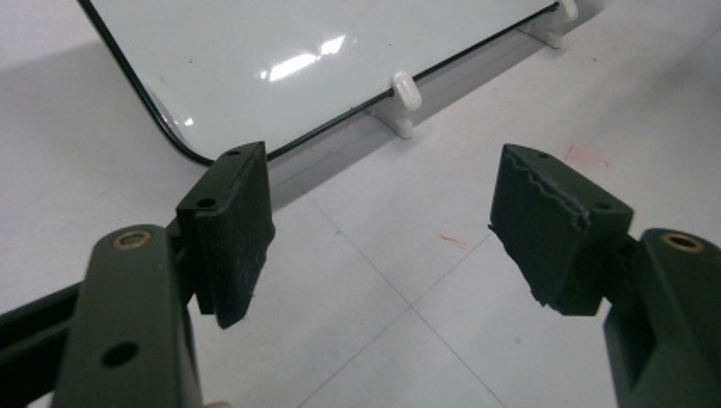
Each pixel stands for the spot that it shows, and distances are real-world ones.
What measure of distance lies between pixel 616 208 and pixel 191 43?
0.532ft

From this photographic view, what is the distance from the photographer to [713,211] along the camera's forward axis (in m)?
0.21

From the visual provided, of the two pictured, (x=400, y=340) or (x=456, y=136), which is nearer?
(x=400, y=340)

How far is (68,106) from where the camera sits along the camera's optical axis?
0.22 m

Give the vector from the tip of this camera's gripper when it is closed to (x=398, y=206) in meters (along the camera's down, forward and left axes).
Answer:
(0.006, 0.088, -0.015)

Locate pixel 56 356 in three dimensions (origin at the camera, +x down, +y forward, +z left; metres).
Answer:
(0.026, 0.064, 0.053)

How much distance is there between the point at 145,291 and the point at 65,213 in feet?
0.53

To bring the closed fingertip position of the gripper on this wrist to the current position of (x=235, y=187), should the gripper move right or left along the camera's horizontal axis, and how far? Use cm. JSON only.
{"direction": "left", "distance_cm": 3.3}

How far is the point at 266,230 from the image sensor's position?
0.10 meters

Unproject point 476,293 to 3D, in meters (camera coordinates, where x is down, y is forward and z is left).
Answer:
(0.041, 0.170, -0.054)

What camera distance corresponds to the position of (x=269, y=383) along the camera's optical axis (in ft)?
0.46

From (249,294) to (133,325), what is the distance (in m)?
0.03

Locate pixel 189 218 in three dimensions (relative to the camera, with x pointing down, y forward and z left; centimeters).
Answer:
(0.3, 7.6, 3.5)

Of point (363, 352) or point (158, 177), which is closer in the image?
point (363, 352)

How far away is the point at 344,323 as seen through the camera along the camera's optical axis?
15.7 cm

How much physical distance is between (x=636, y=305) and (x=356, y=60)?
0.16 metres

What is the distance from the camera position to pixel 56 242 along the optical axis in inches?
6.70

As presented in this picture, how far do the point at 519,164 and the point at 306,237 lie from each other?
111 millimetres

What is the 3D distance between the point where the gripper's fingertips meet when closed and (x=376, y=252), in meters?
0.08

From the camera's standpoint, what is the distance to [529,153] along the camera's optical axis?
0.328 ft

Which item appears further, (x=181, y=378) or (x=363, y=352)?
(x=363, y=352)

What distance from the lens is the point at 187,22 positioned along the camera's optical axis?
15.4 cm

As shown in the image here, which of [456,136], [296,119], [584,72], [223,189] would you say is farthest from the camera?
[584,72]

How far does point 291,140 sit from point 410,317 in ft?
0.32

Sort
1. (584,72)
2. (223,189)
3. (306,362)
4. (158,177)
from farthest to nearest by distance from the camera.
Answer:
(584,72) > (158,177) > (306,362) > (223,189)

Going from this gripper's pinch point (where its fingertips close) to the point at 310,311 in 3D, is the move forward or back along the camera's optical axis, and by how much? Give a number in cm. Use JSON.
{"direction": "forward", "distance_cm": 5.2}

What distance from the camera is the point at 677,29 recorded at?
0.33 m
